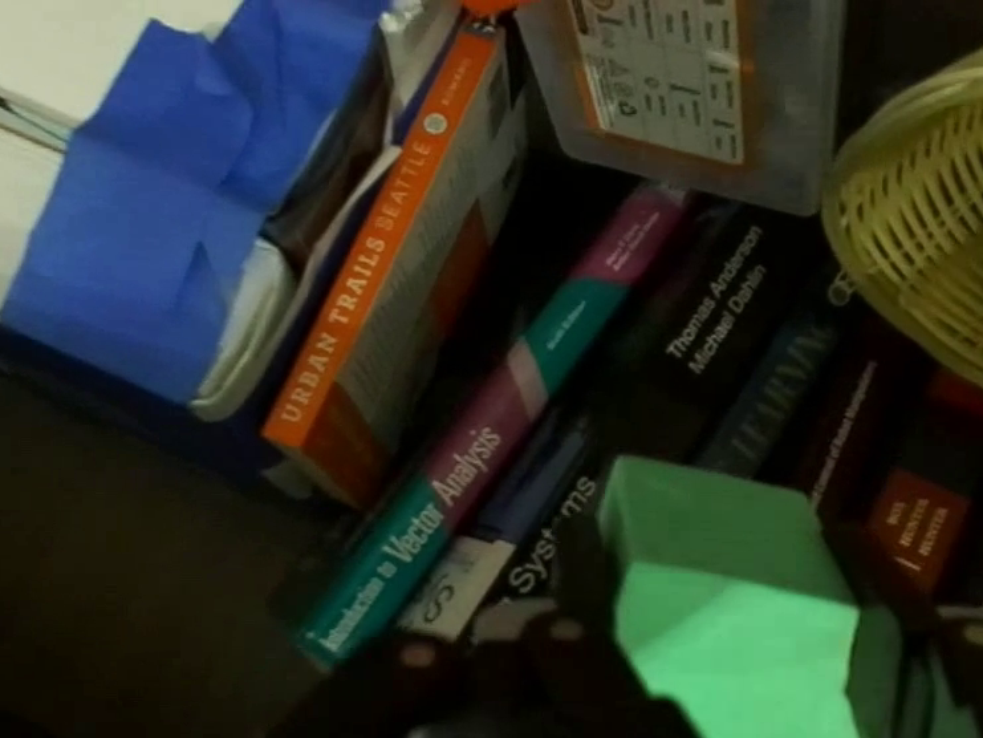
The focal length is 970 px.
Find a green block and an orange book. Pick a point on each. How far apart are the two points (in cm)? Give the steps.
Green block: at (738, 612), depth ≈ 15.5 cm
Orange book: at (443, 197), depth ≈ 33.8 cm
Difference in the image plane ≈ 13.6 cm
Depth difference = 33.8 - 15.5 = 18.3 cm
Total distance = √(difference in the image plane² + depth difference²) = √(13.6² + 18.3²) = 22.8 cm
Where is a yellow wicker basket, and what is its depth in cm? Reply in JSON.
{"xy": [945, 174], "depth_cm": 27.6}
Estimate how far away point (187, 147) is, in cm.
28.4
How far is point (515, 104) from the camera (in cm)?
38.4
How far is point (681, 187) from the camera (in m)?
0.36
